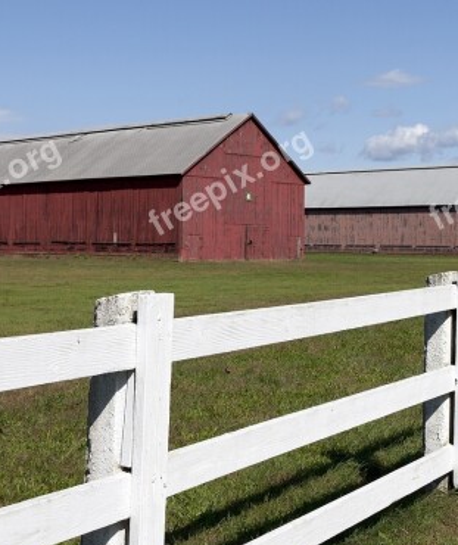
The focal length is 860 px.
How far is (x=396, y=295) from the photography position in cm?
495

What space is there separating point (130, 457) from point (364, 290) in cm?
1823

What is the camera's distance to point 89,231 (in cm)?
4402

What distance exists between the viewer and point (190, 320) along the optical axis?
3.47 metres

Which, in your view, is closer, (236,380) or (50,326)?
(236,380)

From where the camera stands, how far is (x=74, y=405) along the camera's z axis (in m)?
8.38

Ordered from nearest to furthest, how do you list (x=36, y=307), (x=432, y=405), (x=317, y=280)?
(x=432, y=405) → (x=36, y=307) → (x=317, y=280)

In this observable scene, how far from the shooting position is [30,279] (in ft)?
86.0

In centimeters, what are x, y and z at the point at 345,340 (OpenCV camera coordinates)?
(162, 95, 1201)

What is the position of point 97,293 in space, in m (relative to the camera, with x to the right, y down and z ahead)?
(-3.04, 0.49, 20.19)

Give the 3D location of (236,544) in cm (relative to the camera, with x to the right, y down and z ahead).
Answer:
(4, 149, 482)

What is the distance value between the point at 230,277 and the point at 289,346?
16880mm

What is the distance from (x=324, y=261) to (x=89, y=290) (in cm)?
2542

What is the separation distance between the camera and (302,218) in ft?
154

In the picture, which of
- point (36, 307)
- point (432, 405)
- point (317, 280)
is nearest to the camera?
point (432, 405)

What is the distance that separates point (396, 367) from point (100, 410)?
24.9 feet

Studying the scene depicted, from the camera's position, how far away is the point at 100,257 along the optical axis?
4290cm

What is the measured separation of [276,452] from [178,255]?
119 ft

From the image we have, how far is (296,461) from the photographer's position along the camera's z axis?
6.45m

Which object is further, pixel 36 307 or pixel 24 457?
pixel 36 307

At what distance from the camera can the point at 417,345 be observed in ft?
38.8

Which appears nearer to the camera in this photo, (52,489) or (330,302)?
(330,302)

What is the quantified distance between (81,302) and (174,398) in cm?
962
